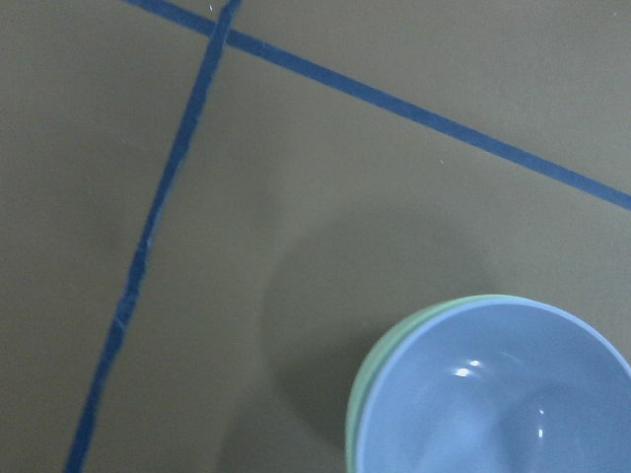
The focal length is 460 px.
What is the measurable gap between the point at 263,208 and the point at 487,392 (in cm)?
17.7

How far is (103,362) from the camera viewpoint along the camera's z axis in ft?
0.875

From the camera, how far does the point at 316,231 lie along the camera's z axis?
0.936 ft

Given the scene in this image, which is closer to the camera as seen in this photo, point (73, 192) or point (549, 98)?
point (73, 192)

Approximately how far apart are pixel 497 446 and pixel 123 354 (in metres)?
0.232

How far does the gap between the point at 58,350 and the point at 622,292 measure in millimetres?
365

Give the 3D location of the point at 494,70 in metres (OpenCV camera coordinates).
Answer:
(0.118, -0.111, 0.301)

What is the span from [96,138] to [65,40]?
59 millimetres

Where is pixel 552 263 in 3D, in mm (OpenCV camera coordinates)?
(160, 17, 308)

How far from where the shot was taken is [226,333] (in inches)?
10.91

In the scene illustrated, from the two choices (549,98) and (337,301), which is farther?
(549,98)

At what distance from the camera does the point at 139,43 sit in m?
0.270

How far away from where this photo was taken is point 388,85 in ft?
0.955

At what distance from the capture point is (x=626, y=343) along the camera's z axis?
31.5 centimetres

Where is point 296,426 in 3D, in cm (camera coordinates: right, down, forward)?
(-1.2, 11.6, 28.3)

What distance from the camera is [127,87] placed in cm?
26.9

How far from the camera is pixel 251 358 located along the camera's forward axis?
279mm

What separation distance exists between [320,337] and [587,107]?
23.8cm

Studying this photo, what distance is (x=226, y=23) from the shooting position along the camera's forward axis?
0.906 ft

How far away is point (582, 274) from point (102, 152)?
31.8cm
